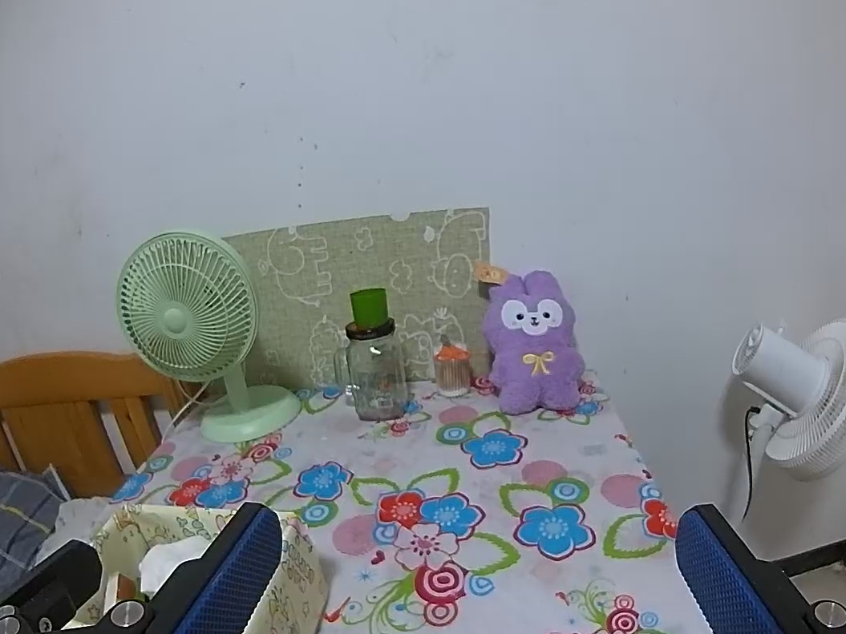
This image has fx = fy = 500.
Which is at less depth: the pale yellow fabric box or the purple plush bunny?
Going with the pale yellow fabric box.
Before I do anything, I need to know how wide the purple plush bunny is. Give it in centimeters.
I'd estimate 12.6 centimeters.
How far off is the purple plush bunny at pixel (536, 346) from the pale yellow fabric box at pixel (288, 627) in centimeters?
It comes to 50.2 centimeters.
